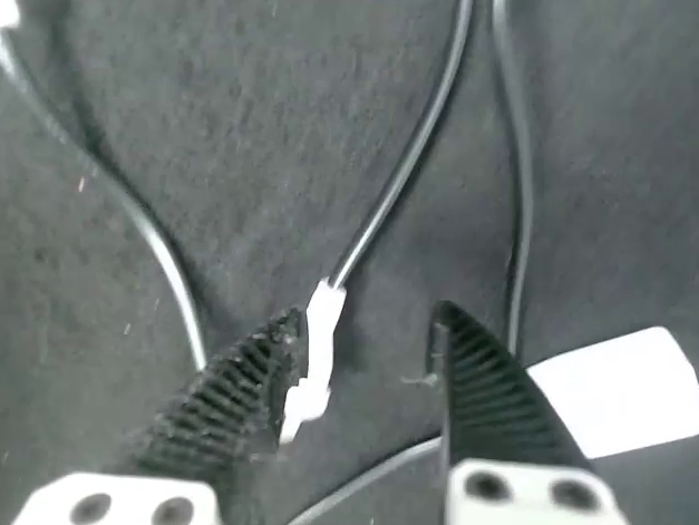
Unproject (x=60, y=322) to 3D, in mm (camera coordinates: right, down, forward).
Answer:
(-95, 20, 167)

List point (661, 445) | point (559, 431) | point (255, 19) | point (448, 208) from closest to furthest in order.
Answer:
point (559, 431) → point (255, 19) → point (448, 208) → point (661, 445)

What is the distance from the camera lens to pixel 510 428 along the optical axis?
3.51 inches

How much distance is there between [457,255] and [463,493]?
8.6 cm

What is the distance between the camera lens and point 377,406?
0.18 meters

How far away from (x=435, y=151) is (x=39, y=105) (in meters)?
0.11

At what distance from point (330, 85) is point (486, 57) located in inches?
1.58

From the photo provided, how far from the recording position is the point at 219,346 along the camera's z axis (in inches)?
6.67

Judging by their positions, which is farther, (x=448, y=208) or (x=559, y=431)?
(x=448, y=208)

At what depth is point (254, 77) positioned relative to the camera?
0.431 feet

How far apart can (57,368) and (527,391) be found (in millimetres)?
156

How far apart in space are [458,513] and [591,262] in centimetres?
10.4

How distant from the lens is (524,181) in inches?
5.60

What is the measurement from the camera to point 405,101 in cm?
13.3

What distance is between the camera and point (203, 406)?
3.83 inches

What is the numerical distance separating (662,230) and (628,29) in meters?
0.06

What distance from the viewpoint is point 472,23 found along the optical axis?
0.410ft

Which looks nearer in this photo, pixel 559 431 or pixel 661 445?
pixel 559 431

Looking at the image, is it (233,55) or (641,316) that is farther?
(641,316)

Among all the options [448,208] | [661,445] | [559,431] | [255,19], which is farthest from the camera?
[661,445]

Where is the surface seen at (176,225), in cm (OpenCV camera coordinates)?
(-5.1, -1.1, 15.0)

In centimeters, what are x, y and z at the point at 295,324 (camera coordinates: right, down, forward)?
(-1.3, 1.5, 12.4)

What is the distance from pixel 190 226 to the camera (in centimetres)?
15.0
